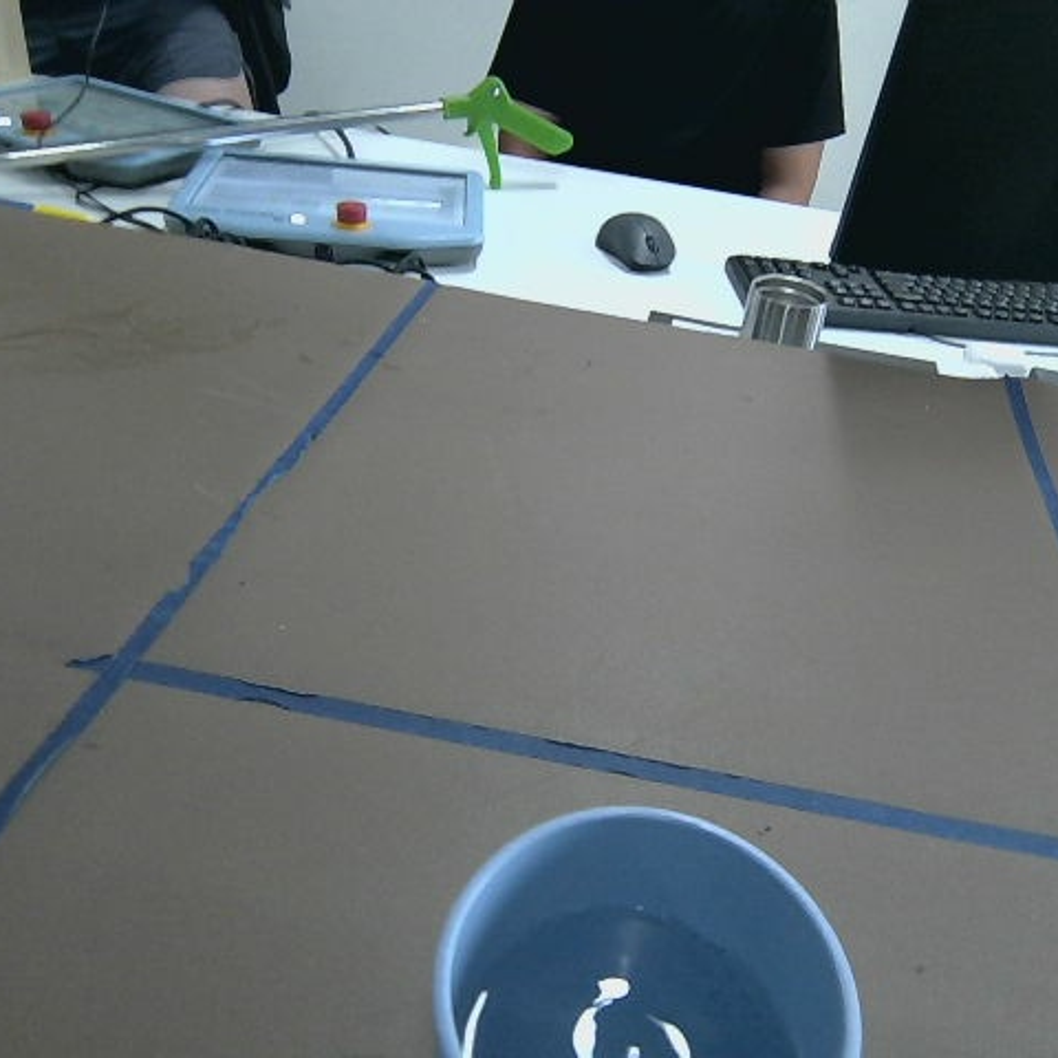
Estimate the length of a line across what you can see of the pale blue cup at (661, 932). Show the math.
Real span ~ 7.4 cm
Edge pixels: (444, 932), (832, 932)
Span in the image = 832 - 444 = 388 px
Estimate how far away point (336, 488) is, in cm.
48.6
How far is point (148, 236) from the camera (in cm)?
70.7
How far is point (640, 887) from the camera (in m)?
0.224
